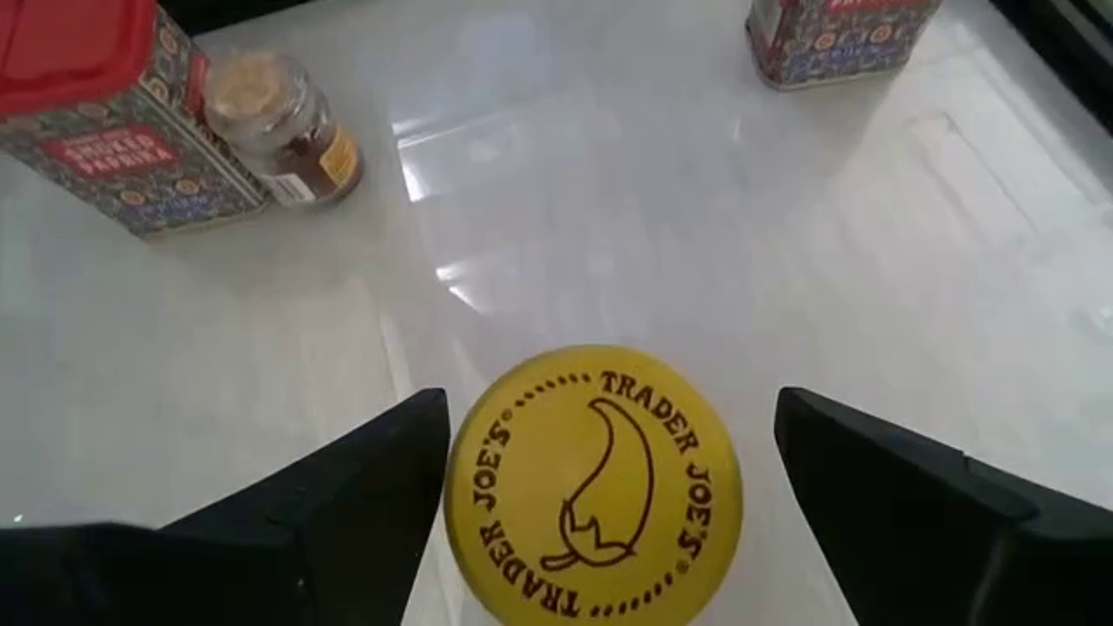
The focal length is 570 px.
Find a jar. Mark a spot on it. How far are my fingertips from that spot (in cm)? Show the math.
Where the fingertips would meet: at (619, 410), depth ~ 10.9 cm
Jar: at (268, 113), depth ~ 20.8 cm
Ahead = object depth - fingertip depth = 20.8 - 10.9 = 9.9 cm
Right of the fingertips ~ -12.0 cm
Down from the fingertips ~ -9.2 cm
Total distance = sqrt(ahead**2 + right**2 + down**2) = sqrt(9.9**2 + (-12.0)**2 + (-9.2)**2) = 18.1 cm
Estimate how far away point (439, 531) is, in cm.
19.5
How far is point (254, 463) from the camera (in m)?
0.212
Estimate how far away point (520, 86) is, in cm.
27.0
